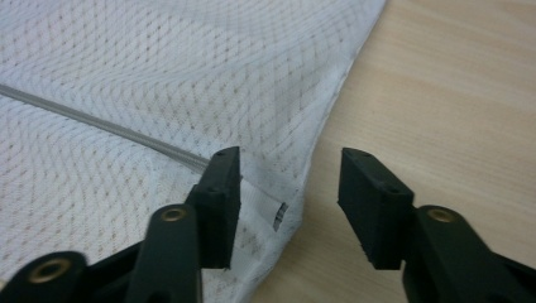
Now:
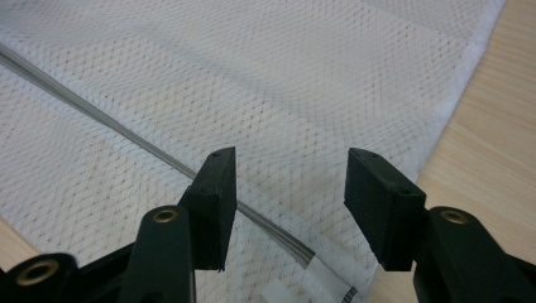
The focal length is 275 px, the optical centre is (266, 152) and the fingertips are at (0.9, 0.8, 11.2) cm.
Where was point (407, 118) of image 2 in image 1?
[341, 2]
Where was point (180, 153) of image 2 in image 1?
[67, 97]
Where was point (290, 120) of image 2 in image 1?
[194, 30]
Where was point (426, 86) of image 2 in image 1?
out of view
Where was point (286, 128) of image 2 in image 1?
[191, 40]
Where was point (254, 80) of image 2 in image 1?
out of view
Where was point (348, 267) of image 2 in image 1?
[275, 180]
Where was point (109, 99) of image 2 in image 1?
out of view
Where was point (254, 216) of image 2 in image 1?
[170, 151]
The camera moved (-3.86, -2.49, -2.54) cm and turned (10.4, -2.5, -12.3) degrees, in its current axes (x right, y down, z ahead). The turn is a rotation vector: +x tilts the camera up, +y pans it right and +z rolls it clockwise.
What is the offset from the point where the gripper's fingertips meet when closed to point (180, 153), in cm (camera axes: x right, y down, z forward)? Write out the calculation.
In image 1: (67, 97)
Lens distortion: small
Corrected for the turn = (67, 97) rotated by (-10.4, 2.5, 12.3) degrees = (101, 111)
Disparity in x = 101 - 180 = -79 px
Pixels from centre = 101 - 266 = -165 px
Depth = (focal length × move right - pixels from centre × move ahead) / disparity = (275 × (-3.86) - (-165) × (-2.54)) / (-79) = (-1061.5 - 419.1) / (-79) = -1480.6 / (-79) = 18.7 cm
Right of the camera = (x - centre x) × depth / focal length = (180 - 266) × 18.7 / 275 = -5.8 cm
Down from the camera = (y - centre y) × depth / focal length = (153 - 152) × 18.7 / 275 = 0.1 cm
Offset = (right, down, depth) - fingertips = (-5.8, 0.1, 18.7) - (0.9, 0.8, 11.2) = (-6.7, -0.7, 7.5) cm
Between the fingers? no
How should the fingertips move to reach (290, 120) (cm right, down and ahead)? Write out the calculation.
In image 1: (194, 30)
Lens distortion: small
Corrected for the turn = (194, 30) rotated by (-10.4, 2.5, 12.3) degrees = (231, 76)
Disparity in x = 231 - 290 = -59 px
Pixels from centre = 231 - 266 = -35 px
Depth = (focal length × move right - pixels from centre × move ahead) / disparity = (275 × (-3.86) - (-35) × (-2.54)) / (-59) = (-1061.5 - 88.9) / (-59) = -1150.4 / (-59) = 19.5 cm
Right of the camera = (x - centre x) × depth / focal length = (290 - 266) × 19.5 / 275 = 1.7 cm
Down from the camera = (y - centre y) × depth / focal length = (120 - 152) × 19.5 / 275 = -2.3 cm
Offset = (right, down, depth) - fingertips = (1.7, -2.3, 19.5) - (0.9, 0.8, 11.2) = (0.8, -3.1, 8.3) cm
Between the fingers? no
